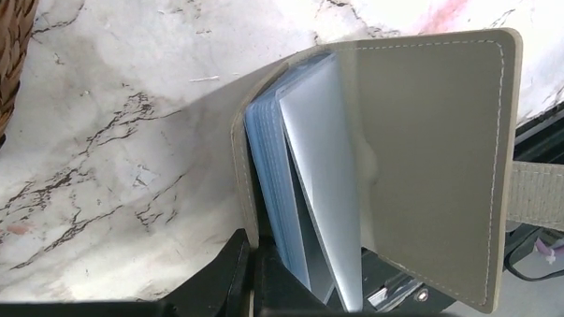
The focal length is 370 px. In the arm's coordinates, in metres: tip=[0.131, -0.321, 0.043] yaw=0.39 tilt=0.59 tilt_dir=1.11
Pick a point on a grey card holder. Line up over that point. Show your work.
Grey card holder: pixel (431, 100)
Where the gripper would land: (224, 209)
Offset right in the picture: about 0.057 m
Offset up in the picture: about 0.057 m
Picture right, in the arm's axes = (cos(yaw), sin(yaw)) = (cos(0.39), sin(0.39)) = (0.925, 0.380)
Picture up, in the arm's axes = (-sin(yaw), cos(yaw)) = (-0.380, 0.925)
Move = offset right * picture right + offset up * picture up = 0.057 * (0.925, 0.380) + 0.057 * (-0.380, 0.925) = (0.031, 0.074) m
New position = tip + move = (0.131, -0.321) + (0.031, 0.074) = (0.162, -0.247) m
Distance to move = sqrt(0.031^2 + 0.074^2) = 0.080 m
Lined up to begin with (within 0.02 m)? 0.080 >= 0.02, so no
